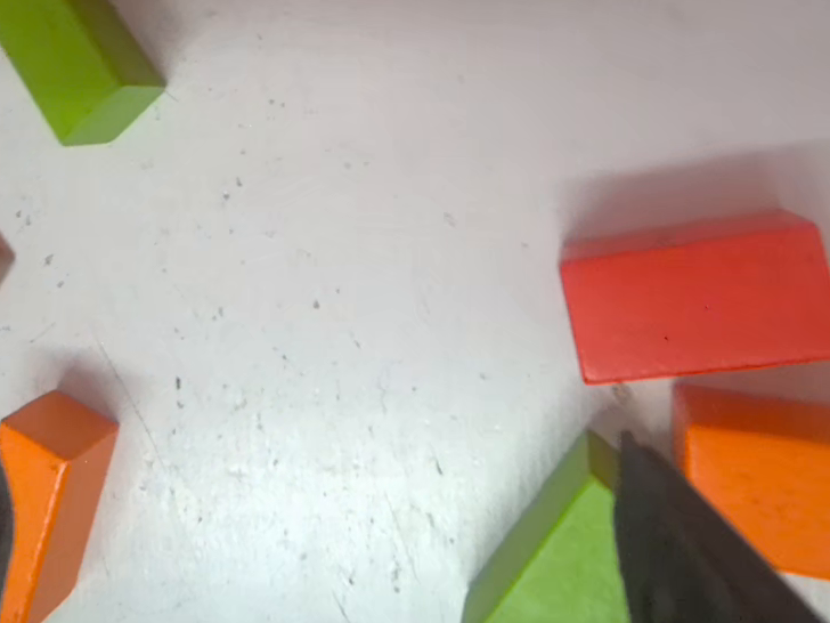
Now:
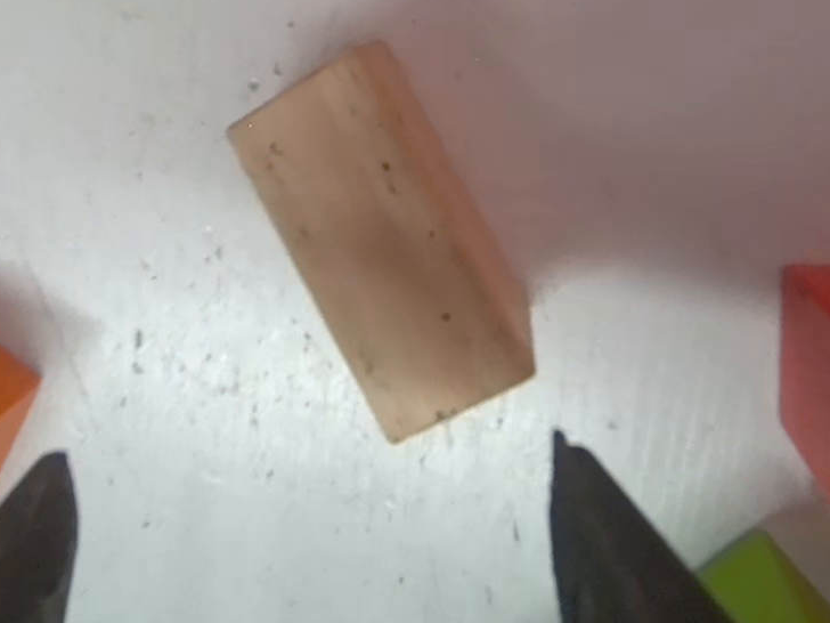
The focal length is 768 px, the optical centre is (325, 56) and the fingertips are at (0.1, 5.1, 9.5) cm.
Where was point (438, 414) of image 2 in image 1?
[378, 394]
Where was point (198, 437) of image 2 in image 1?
[225, 446]
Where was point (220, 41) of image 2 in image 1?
[201, 171]
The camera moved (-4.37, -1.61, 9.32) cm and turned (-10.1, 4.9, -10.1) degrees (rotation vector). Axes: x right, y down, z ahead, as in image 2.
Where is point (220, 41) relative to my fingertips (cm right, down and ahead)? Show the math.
In image 1: (201, 171)
Lens distortion: small
Corrected for the turn = (201, 171) rotated by (10.1, -4.9, 10.1) degrees = (127, 7)
Disparity in x = 127 - 220 = -93 px
Pixels from centre = 127 - 325 = -198 px
Depth = (focal length * move right - pixels from centre * move ahead) / disparity = (768 * (-4.37) - (-198) * 9.32) / (-93) = (-3356.16 - (-1845.36)) / (-93) = -1510.8 / (-93) = 16.2 cm
Right of the camera = (x - centre x) * depth / focal length = (220 - 325) * 16.2 / 768 = -2.2 cm
Down from the camera = (y - centre y) * depth / focal length = (41 - 56) * 16.2 / 768 = -0.3 cm
Offset = (right, down, depth) - fingertips = (-2.2, -0.3, 16.2) - (0.1, 5.1, 9.5) = (-2.3, -5.4, 6.7) cm
Between the fingers? no
